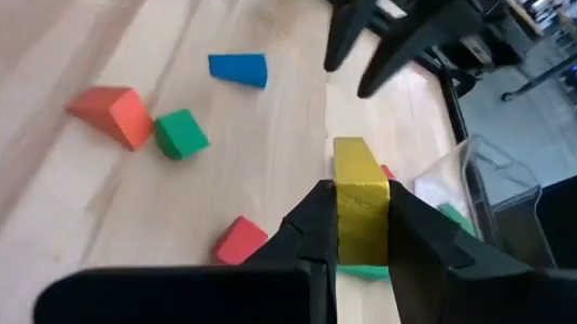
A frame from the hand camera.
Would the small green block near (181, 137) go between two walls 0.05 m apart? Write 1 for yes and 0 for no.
1

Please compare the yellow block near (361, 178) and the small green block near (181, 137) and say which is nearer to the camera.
the yellow block

